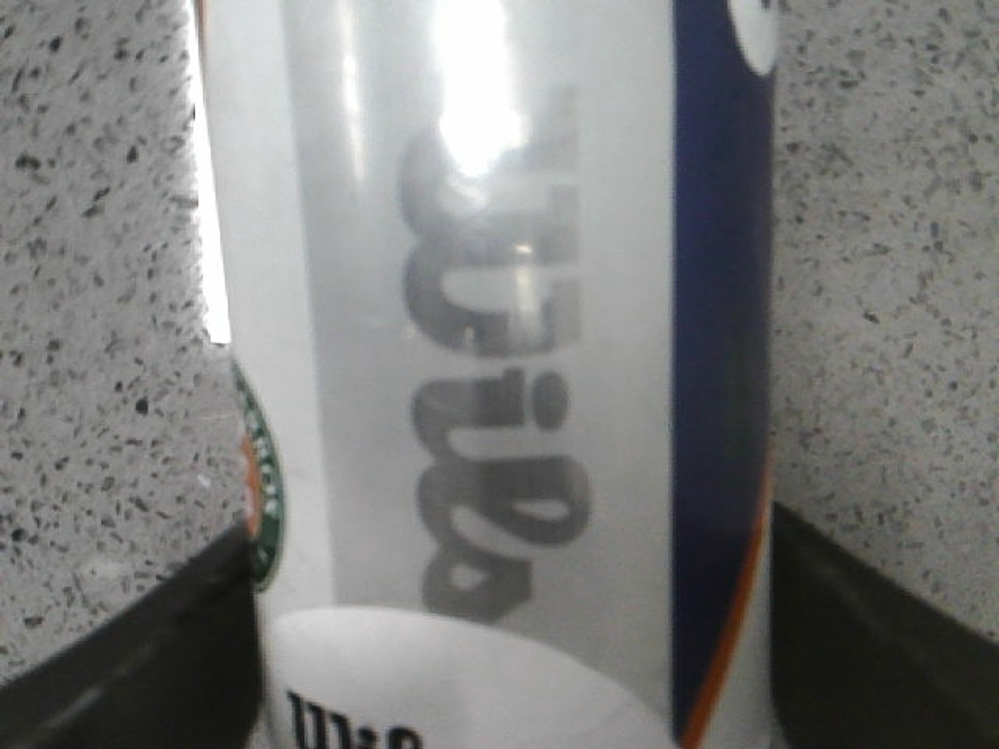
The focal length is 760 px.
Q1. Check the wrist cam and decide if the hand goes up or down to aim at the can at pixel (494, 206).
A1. The answer is up.

